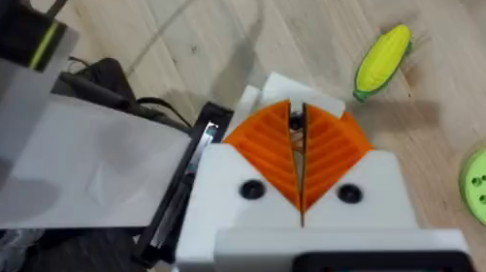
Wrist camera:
For a two-finger grasp, how wide is the yellow vegetable (millimeters)? Leave out the unit. 37
What's the physical length of the yellow vegetable (millimeters)? Leave out the unit. 95
